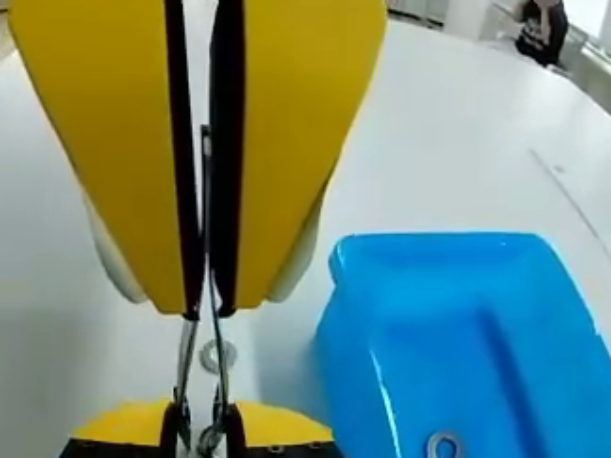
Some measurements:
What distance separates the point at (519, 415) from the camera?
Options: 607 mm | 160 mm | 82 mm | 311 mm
160 mm
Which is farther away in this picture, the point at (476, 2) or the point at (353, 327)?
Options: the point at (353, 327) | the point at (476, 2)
the point at (476, 2)
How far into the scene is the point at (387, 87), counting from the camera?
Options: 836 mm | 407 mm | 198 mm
407 mm
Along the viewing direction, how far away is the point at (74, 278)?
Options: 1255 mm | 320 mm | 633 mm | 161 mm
161 mm
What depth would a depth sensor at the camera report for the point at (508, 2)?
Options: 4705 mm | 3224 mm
3224 mm
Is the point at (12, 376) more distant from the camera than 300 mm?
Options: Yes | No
No
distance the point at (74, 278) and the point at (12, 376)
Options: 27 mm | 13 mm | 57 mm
57 mm
